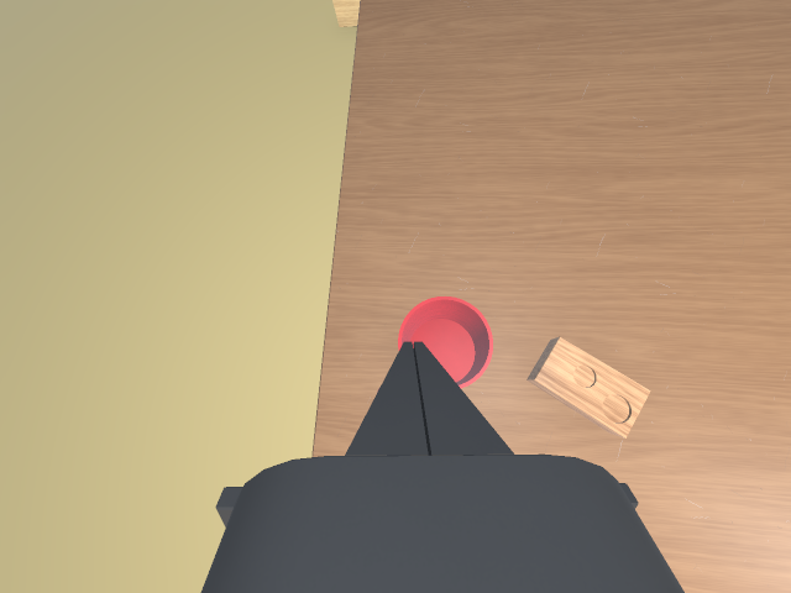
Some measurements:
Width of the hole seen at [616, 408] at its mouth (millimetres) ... 25
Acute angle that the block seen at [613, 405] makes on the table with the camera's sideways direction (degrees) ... 34
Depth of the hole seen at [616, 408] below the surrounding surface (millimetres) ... 4
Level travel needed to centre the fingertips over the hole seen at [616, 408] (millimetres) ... 181
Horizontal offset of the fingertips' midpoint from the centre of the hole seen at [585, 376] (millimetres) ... 154
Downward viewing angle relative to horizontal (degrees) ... 75
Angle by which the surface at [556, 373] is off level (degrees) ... 0
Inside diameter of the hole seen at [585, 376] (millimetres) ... 21
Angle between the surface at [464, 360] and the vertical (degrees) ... 90
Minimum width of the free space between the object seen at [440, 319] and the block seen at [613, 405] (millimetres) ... 53
